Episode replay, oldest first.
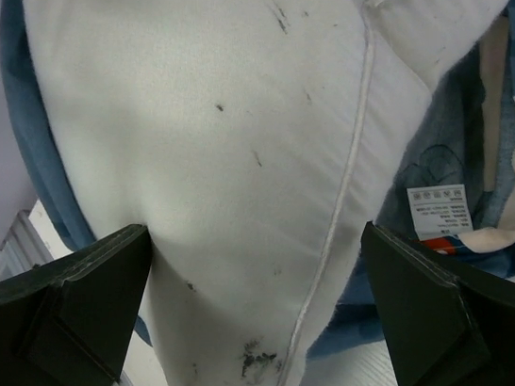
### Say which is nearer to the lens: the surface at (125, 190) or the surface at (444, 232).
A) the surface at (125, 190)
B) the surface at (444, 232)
A)

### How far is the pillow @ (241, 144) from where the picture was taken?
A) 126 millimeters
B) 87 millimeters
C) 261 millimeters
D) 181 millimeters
A)

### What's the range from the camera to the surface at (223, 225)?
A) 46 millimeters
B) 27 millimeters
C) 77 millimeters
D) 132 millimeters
D)

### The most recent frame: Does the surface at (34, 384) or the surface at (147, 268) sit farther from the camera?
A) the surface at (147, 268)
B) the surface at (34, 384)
A)

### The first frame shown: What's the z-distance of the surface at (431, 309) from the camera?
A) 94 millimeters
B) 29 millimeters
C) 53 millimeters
A)

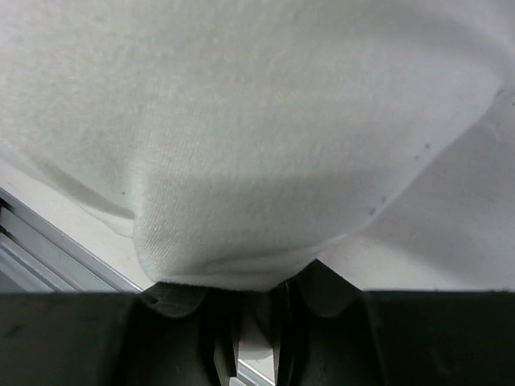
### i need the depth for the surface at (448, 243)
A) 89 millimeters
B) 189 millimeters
B)

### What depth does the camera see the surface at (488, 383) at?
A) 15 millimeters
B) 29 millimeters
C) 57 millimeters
B)

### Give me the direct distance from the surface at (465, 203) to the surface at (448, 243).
22 millimeters.

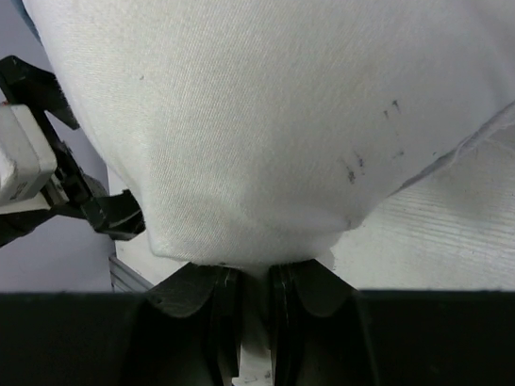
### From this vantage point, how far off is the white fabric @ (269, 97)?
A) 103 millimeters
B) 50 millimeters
A)

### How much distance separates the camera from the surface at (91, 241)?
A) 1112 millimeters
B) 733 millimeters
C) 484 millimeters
B)

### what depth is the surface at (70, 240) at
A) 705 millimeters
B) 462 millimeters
A)

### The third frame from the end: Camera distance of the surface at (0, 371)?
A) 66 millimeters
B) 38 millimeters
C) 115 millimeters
A)

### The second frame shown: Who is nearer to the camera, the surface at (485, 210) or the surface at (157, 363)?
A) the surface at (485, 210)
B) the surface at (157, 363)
B)

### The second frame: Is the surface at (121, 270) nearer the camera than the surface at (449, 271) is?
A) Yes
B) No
B)

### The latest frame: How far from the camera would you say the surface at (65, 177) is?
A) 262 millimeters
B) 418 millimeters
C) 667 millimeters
A)

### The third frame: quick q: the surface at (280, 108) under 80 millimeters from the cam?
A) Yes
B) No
B)

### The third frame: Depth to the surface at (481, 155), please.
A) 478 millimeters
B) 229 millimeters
B)

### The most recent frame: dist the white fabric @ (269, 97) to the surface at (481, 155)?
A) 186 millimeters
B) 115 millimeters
A)

